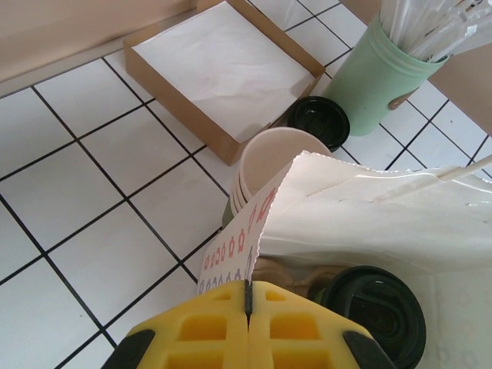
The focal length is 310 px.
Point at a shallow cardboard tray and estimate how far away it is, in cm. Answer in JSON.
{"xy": [224, 69], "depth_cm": 43.2}
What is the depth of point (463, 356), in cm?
20.8
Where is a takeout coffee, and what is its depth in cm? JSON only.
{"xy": [375, 314], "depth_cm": 23.3}
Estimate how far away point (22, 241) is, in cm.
31.5
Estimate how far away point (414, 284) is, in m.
0.249
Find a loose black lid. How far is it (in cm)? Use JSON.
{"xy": [320, 122], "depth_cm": 46.0}
